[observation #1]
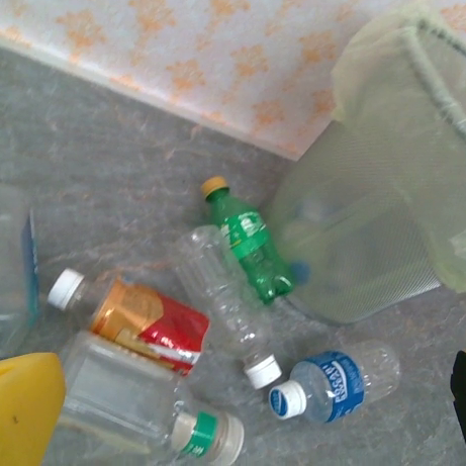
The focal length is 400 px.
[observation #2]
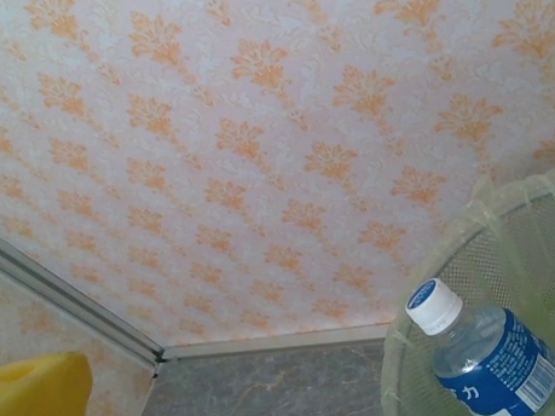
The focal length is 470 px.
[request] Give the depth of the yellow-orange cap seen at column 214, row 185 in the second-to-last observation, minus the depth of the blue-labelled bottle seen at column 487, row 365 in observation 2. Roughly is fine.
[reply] 19 cm
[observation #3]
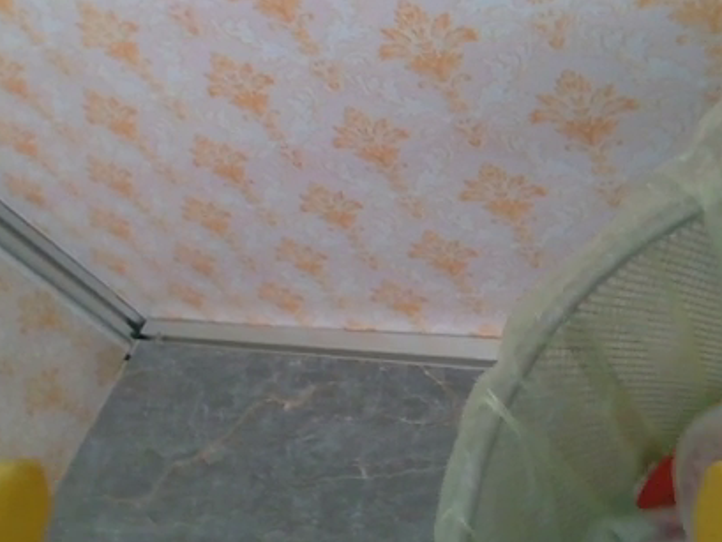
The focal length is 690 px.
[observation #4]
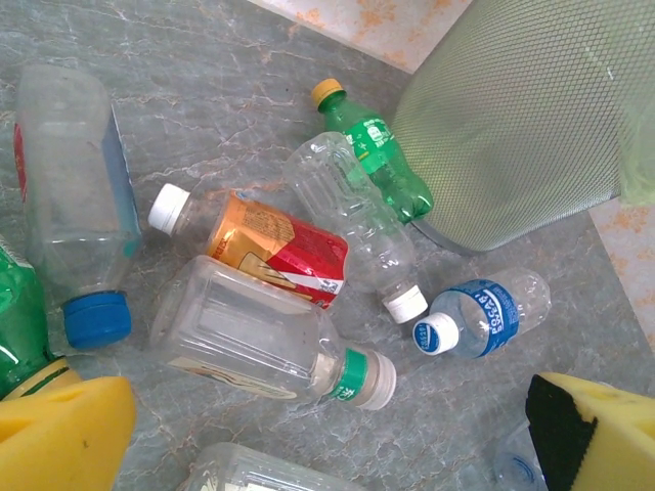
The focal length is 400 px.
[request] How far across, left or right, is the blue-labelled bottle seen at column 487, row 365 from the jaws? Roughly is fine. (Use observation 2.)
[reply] right: 9 cm
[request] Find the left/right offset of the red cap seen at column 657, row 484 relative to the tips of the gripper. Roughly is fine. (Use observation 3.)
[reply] right: 11 cm
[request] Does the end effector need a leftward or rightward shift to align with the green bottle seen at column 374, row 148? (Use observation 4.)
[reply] right
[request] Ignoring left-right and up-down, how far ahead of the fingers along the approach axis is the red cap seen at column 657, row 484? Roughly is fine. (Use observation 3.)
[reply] 13 cm
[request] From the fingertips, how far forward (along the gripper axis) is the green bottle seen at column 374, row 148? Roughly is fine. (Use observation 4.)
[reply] 29 cm
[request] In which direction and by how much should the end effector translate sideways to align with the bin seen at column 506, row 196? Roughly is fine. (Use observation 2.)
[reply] right: 12 cm
